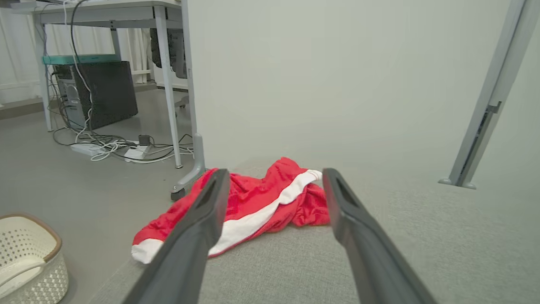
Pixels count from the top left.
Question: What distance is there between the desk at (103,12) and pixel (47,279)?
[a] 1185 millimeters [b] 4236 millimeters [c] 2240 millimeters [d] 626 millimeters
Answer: a

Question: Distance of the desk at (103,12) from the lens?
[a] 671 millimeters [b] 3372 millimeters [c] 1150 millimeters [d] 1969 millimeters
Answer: c

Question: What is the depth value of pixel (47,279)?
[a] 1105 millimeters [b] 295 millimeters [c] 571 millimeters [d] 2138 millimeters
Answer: c

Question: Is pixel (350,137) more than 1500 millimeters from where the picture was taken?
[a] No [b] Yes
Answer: a

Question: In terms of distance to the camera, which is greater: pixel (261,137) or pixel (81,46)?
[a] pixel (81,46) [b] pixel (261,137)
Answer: a

